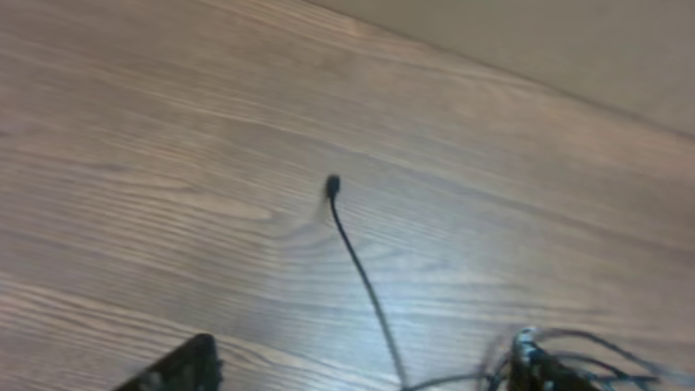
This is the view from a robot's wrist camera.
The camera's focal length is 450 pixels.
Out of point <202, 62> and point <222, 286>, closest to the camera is point <222, 286>.
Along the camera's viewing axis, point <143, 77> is 465 mm out.
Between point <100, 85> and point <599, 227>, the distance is 555 mm.
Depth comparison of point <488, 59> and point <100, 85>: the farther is point <488, 59>.
